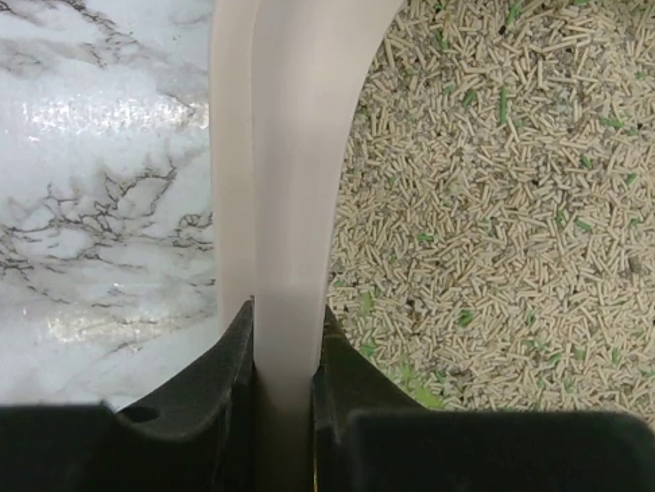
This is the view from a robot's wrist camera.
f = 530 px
What's the 3D distance the point at (x=130, y=20) to the point at (x=212, y=427)?
Answer: Straight line: 20.2 cm.
Guess how far the point at (x=294, y=123) is from the lens.
Answer: Somewhere near 9.0 cm.
What is the distance between the camera and the point at (x=402, y=84)?
Answer: Depth: 20.3 cm.
Between the point at (x=212, y=427) and the point at (x=130, y=20), which is further from where the shot was taken?
Answer: The farther one is the point at (x=130, y=20).
Report the depth value at the point at (x=392, y=166).
Answer: Its depth is about 21.6 cm.
